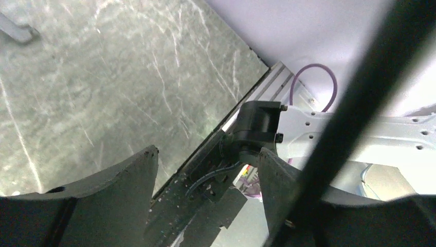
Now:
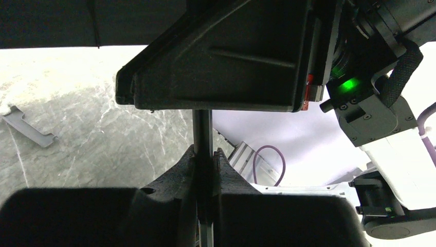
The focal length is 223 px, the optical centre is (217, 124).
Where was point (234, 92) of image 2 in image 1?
moved
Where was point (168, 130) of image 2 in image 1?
[184, 38]
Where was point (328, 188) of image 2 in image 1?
[415, 120]
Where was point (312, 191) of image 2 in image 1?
[388, 122]
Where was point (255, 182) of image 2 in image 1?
[291, 112]
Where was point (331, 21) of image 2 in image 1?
moved
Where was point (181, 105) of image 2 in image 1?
moved
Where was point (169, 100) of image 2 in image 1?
moved
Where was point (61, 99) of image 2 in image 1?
out of view
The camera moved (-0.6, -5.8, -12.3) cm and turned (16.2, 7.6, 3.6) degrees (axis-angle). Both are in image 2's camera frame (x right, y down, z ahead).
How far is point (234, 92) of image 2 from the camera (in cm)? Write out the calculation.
Match in image 1: it moved, so can't triangulate
Estimated depth ≈ 10.0 cm
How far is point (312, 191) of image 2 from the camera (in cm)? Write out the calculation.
Match in image 1: (388, 122)
Lens distortion: small
Without the rotation = (388, 122) rotated by (-16.2, -7.6, -3.6) degrees = (351, 175)
Shift in x = 351 - 312 = 39 px
Pixels from centre = 351 - 217 = 134 px
Depth = (focal length × move right - pixels from centre × move ahead) / shift = (223 × (-0.6) - 134 × (-12.3)) / 39 = (-133.8 - (-1648.2)) / 39 = 1514.4 / 39 = 38.8 cm
